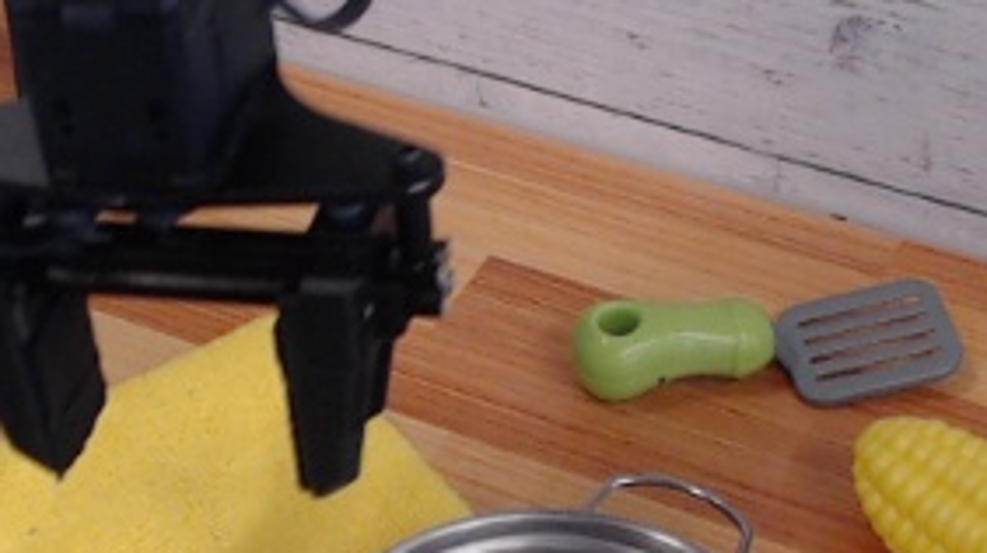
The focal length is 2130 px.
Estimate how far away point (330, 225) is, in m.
0.36
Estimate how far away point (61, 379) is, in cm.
40.0
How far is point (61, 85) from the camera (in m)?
0.34
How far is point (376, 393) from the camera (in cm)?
39.8
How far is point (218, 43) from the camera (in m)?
0.35
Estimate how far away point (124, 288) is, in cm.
37.6
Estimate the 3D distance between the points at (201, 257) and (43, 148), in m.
0.03
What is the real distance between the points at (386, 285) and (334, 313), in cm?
1.2
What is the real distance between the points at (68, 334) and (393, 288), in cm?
7.4
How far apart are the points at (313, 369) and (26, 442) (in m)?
0.07
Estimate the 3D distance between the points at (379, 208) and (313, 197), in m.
0.02
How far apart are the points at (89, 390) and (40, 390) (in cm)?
2.3
